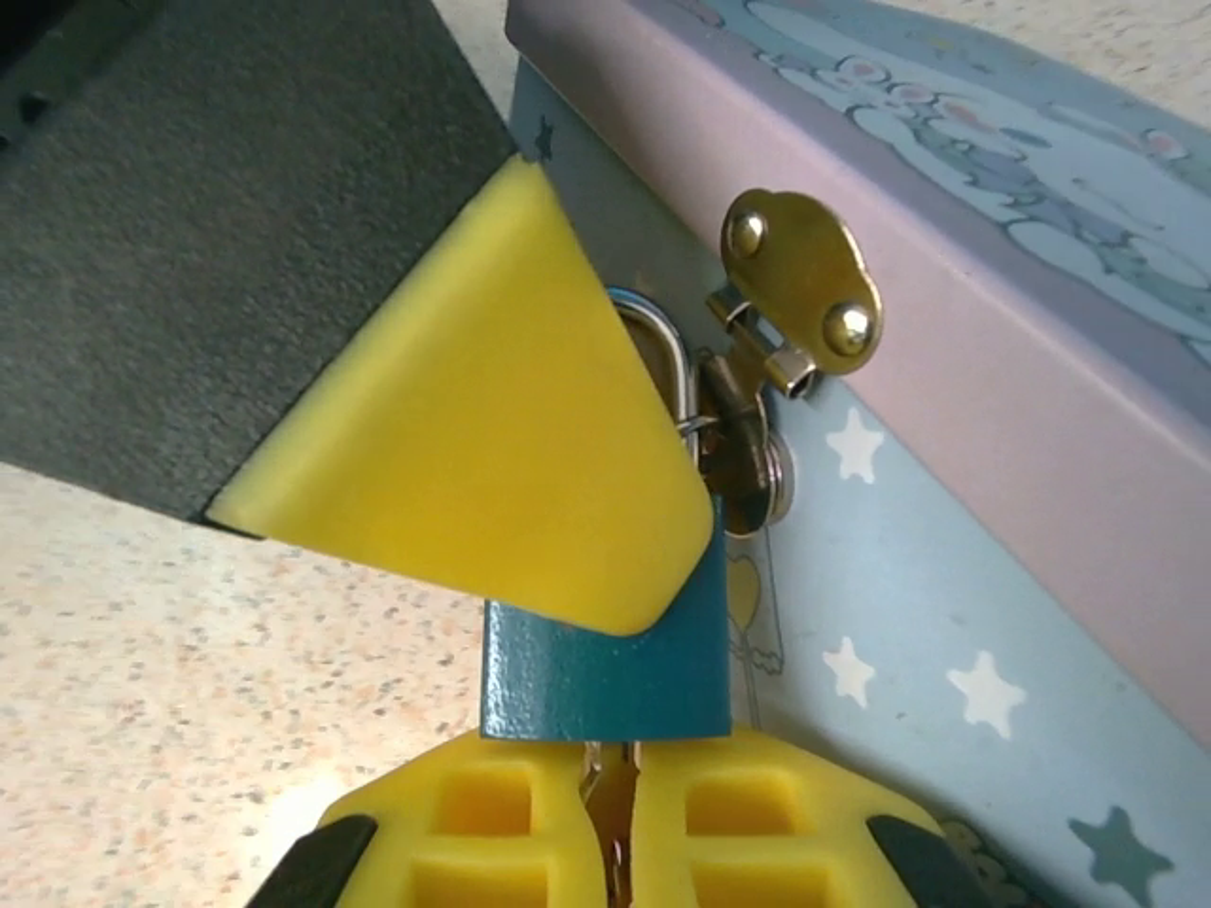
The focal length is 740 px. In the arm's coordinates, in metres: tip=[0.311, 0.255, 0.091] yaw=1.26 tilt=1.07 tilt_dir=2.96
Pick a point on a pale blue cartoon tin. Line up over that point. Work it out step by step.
Pale blue cartoon tin: pixel (969, 615)
Where the gripper would land: (619, 736)
Offset right in the picture ≈ 0.037 m
Offset up in the picture ≈ 0.001 m
Picture right, in the arm's axes = (cos(yaw), sin(yaw)) = (cos(1.26), sin(1.26)) = (0.306, 0.952)
Picture up, in the arm's axes = (-sin(yaw), cos(yaw)) = (-0.952, 0.306)
Move = offset right * picture right + offset up * picture up = 0.037 * (0.306, 0.952) + 0.001 * (-0.952, 0.306) = (0.010, 0.036) m
New position = tip + move = (0.311, 0.255) + (0.010, 0.036) = (0.321, 0.291) m
Distance to move = sqrt(0.010^2 + 0.036^2) = 0.037 m
Already lined up (within 0.02 m)? 0.037 >= 0.02, so no
